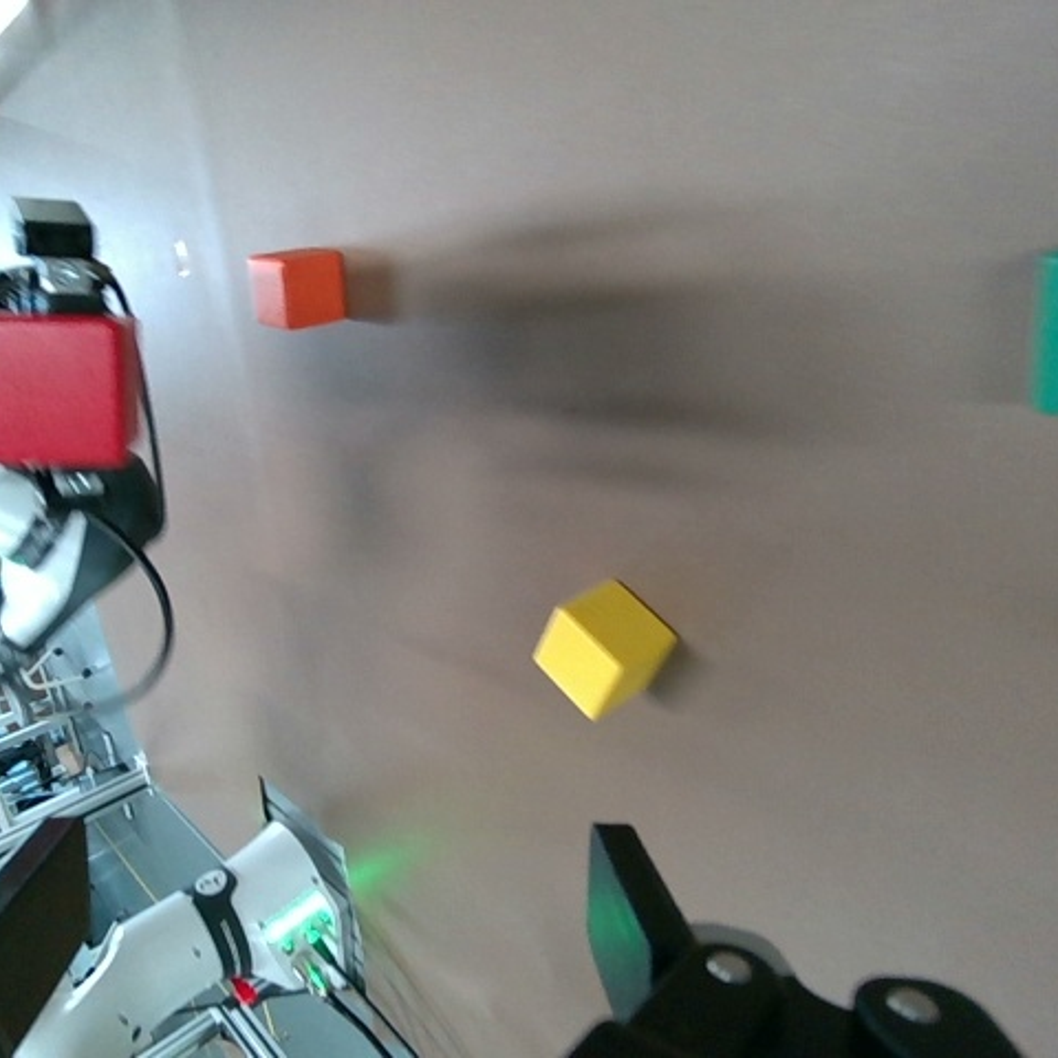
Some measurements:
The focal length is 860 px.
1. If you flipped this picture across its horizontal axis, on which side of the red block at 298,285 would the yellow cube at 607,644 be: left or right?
Right
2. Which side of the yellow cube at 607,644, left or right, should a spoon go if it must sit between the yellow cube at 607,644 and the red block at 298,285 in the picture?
Left
